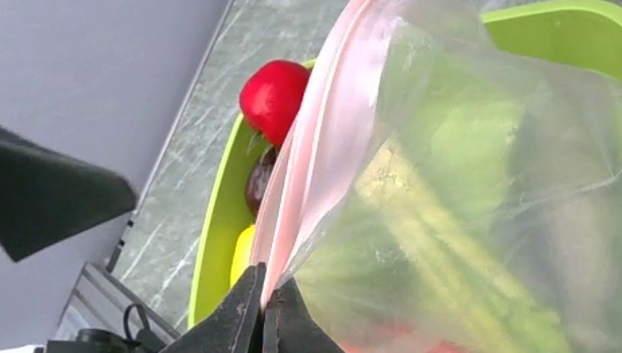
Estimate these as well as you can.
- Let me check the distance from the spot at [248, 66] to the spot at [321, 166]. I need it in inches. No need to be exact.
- 24 inches
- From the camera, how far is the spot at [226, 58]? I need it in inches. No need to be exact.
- 30 inches
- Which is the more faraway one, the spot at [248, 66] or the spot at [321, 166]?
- The spot at [248, 66]
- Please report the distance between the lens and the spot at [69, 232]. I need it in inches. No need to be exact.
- 9 inches
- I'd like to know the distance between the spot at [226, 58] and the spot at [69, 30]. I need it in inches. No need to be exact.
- 8 inches
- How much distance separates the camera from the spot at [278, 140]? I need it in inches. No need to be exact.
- 19 inches
